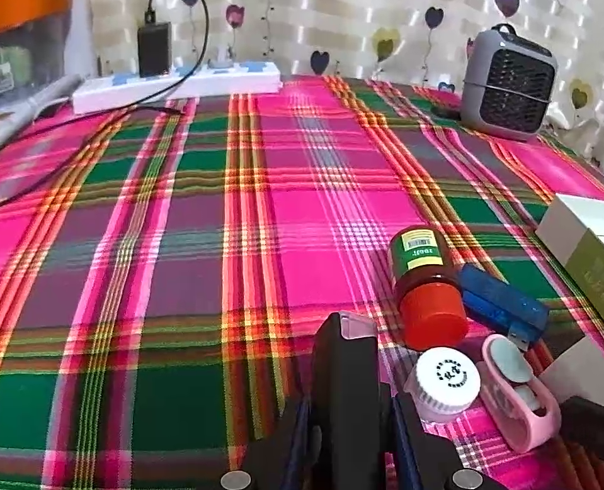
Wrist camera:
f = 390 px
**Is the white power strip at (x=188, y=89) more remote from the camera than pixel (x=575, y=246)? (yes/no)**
Yes

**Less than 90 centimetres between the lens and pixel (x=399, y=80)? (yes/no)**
Yes

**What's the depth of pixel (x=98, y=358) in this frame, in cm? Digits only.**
14.6

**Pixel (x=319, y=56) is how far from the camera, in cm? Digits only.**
63.3

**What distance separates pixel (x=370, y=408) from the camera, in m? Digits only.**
0.101

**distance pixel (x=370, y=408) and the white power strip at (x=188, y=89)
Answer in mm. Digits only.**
423

